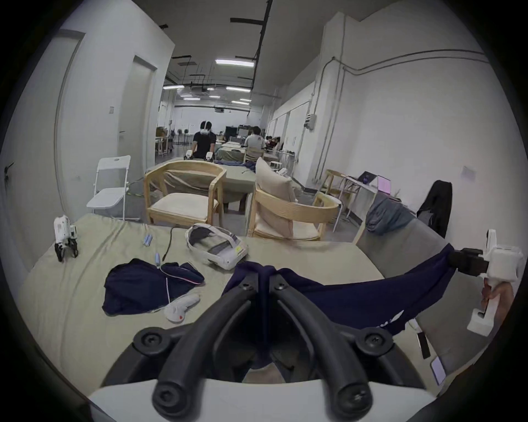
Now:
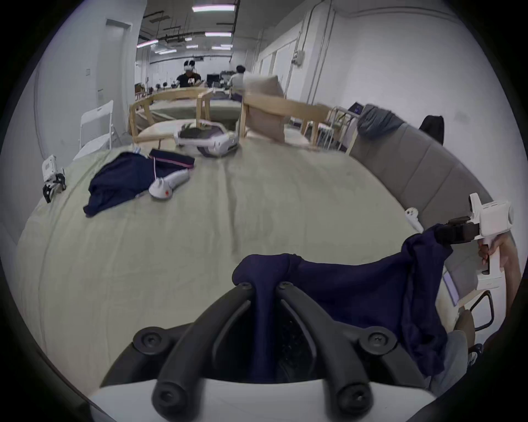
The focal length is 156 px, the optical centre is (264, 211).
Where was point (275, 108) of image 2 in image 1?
[284, 211]
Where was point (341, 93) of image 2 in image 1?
[350, 159]
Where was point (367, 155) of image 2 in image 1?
[373, 248]
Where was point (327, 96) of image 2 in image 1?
[336, 162]
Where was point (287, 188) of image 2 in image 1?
hidden
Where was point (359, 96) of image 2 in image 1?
[368, 163]
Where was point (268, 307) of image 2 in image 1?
on the gripper
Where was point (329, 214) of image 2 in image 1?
hidden
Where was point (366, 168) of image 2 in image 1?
[371, 261]
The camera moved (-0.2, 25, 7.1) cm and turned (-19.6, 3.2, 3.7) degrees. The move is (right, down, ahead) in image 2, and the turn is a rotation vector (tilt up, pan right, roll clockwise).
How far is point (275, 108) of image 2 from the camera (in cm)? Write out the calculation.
Match in image 1: (284, 211)
Lens distortion: too large to triangulate
Depth ≈ 66.8 cm
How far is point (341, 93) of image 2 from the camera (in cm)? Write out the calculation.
Match in image 1: (350, 159)
Lens distortion: too large to triangulate
Depth ≈ 229.3 cm
